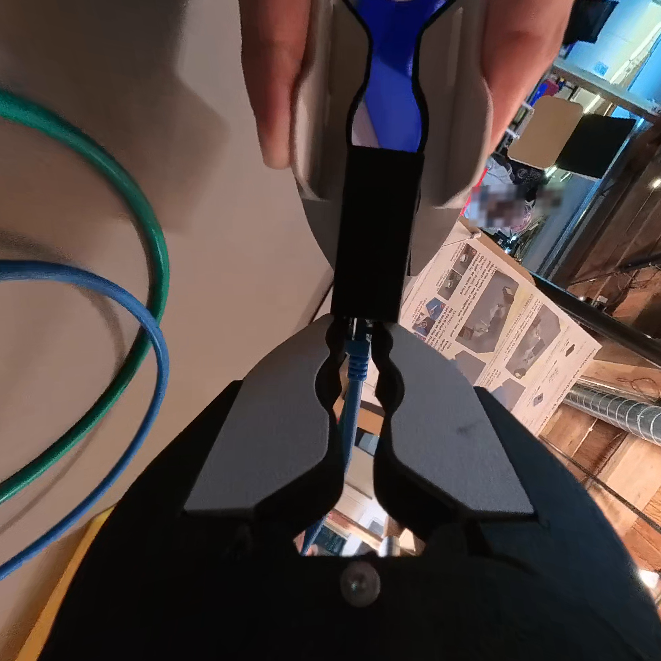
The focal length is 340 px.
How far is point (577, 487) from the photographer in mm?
62

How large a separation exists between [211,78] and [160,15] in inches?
1.21

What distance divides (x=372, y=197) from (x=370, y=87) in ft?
0.68

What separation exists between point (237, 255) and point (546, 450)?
0.22 metres

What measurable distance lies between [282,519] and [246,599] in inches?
0.72

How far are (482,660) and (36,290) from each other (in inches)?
6.70

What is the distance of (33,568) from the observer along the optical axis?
0.743 ft

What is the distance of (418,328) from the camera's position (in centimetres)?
49.0

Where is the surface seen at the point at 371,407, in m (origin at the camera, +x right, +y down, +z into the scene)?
(0.066, 0.119, 0.504)

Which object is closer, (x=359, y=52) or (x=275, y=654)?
(x=275, y=654)

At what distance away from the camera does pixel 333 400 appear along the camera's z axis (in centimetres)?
10.5

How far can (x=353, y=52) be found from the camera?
4.66 inches

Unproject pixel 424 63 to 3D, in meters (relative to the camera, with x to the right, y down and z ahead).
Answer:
(0.033, -0.089, 0.116)

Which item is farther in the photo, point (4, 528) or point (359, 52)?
point (4, 528)

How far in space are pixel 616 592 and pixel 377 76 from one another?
0.30m

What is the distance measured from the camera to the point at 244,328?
0.32 meters

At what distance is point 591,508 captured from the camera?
0.06 metres

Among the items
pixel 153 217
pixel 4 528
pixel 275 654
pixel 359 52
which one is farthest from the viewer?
pixel 4 528

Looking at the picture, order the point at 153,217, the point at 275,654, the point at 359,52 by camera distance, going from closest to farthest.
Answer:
the point at 275,654 < the point at 359,52 < the point at 153,217

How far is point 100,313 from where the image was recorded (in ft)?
0.56

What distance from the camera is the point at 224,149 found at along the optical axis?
0.18 m

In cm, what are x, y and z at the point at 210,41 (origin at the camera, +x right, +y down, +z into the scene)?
(-4.6, -11.5, 14.7)

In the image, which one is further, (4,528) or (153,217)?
(4,528)
